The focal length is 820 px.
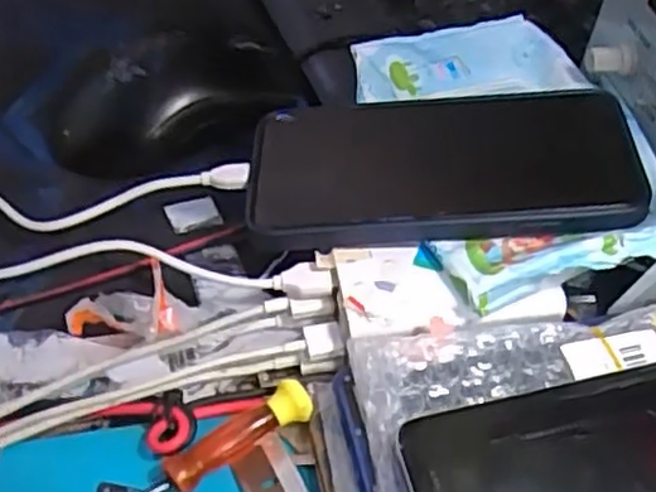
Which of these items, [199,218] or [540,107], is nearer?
[540,107]

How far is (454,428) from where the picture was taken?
25.7cm

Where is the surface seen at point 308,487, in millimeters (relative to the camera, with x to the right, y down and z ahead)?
(-6, 87, 293)

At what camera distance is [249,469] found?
294 millimetres

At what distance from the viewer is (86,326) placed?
0.338m

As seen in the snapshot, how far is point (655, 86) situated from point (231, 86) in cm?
20.3

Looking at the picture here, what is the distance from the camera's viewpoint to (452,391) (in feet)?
0.898

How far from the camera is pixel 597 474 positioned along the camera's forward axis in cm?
25.0

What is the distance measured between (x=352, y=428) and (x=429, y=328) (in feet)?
0.148

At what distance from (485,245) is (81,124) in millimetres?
208

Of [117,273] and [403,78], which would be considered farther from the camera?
[403,78]

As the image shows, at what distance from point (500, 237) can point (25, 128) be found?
248 mm

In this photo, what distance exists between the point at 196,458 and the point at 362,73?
20.1cm

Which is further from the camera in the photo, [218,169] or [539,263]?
[218,169]

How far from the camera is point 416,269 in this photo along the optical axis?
319 millimetres

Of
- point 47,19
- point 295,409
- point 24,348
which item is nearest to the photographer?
point 295,409

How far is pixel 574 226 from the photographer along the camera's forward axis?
12.22 inches

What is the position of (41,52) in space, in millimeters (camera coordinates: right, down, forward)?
(-152, -104, 468)

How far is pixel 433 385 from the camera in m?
0.275

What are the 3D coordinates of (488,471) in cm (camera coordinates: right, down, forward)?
(5.0, 7.0, 24.9)

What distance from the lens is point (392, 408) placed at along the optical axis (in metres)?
0.269

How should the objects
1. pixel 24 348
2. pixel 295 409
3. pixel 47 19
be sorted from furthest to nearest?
pixel 47 19 → pixel 24 348 → pixel 295 409

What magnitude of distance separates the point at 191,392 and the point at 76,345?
55mm
